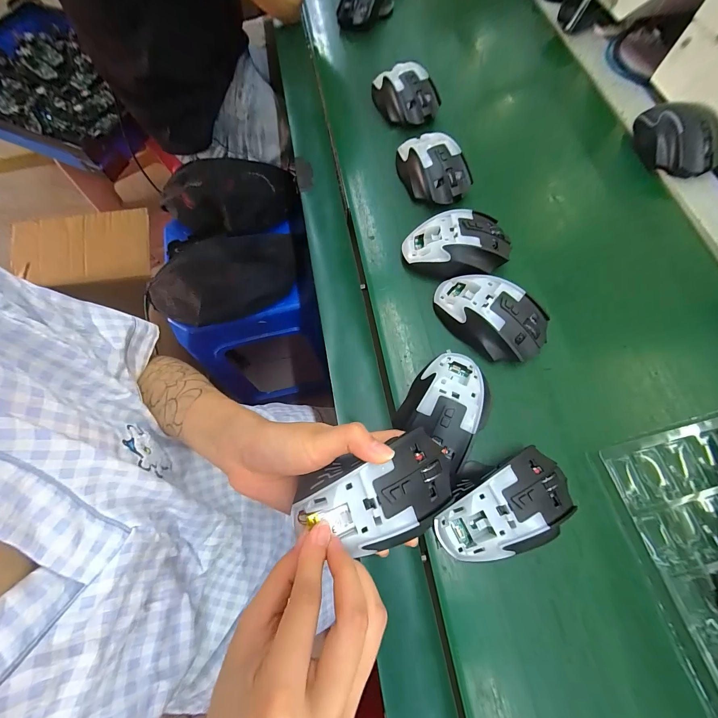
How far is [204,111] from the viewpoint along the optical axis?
2.142ft

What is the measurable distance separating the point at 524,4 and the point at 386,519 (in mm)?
1098

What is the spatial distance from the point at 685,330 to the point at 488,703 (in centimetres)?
69.1

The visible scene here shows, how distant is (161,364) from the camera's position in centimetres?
34.0

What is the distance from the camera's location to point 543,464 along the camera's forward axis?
0.268 m

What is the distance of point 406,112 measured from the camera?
0.446 m

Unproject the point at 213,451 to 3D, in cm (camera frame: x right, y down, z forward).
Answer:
(-11.1, 7.1, 23.9)

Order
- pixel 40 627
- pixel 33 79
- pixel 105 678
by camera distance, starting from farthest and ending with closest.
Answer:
pixel 33 79 → pixel 105 678 → pixel 40 627

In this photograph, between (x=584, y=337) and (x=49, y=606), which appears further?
(x=584, y=337)

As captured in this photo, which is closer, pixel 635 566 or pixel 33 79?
pixel 635 566

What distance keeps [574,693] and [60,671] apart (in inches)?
13.40

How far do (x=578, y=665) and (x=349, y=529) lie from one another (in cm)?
21.8

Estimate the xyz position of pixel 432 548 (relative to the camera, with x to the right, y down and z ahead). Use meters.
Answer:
(0.062, 0.161, 0.268)

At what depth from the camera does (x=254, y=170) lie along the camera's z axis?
582 millimetres

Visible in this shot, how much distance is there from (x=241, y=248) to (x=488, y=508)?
21.34 inches

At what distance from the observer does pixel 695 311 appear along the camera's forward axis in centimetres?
56.5

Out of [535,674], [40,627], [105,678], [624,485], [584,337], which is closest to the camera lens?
[40,627]

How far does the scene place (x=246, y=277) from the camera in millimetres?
547

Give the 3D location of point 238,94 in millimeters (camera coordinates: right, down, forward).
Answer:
(-262, -574, 682)

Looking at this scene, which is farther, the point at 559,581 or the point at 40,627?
the point at 559,581

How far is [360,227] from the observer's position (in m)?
0.394

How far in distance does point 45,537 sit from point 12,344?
0.121m

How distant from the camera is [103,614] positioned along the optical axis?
0.197 metres
